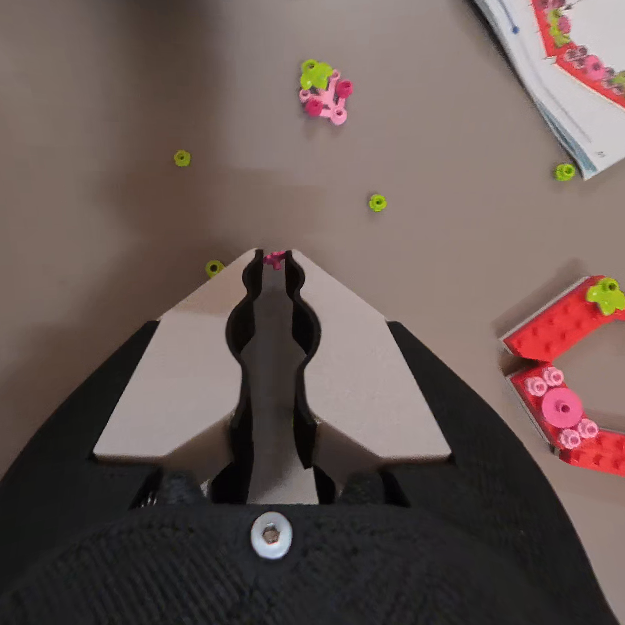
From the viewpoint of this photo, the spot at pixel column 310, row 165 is 16 cm away.
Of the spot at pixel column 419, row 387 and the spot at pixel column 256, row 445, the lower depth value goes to the spot at pixel column 419, row 387.
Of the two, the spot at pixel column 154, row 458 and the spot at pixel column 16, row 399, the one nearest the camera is the spot at pixel column 154, row 458.
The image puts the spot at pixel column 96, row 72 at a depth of 15 cm.
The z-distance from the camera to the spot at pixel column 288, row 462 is 17 cm.
